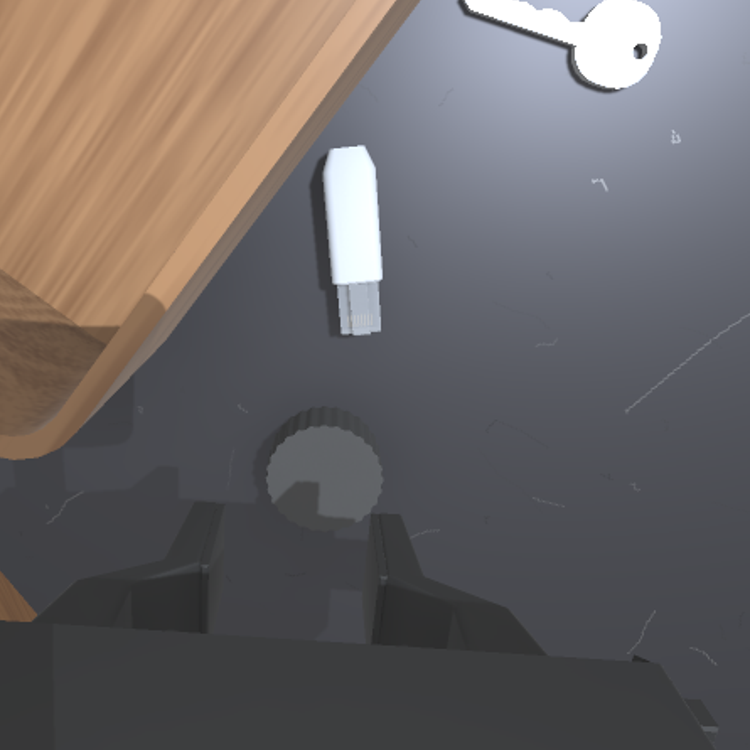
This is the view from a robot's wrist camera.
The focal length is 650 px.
What is the full left/right, up/down, forward/back move of the jaws toward the plug?
A: right 1.5 cm, then up 6.2 cm, then forward 5.6 cm
B: right 1.5 cm, then down 6.2 cm, then forward 5.6 cm

A

tcp to the cap along the approach axis, how far
A: 9.4 cm
B: 17.9 cm
C: 5.0 cm

C

What's the approach distance from the fingertips to the key?
A: 6.6 cm
B: 13.0 cm

A

Please check if the fingers are aligned to the cap within 2 cm.
A: Yes
B: No

A

How far forward must the end effector still travel before its fingertips draw even with pixel (108, 61)?
A: 6.9 cm
B: 11.8 cm

A

Robot, is pixel (691, 447) under 10 cm from your finger tips?
A: No
B: Yes

A

how far is the hand from pixel (81, 142) at the finger tips
A: 12.6 cm
B: 25.7 cm

A

Which direction along the image's vertical axis must the gripper shift to point at the key?
A: down
B: up

B

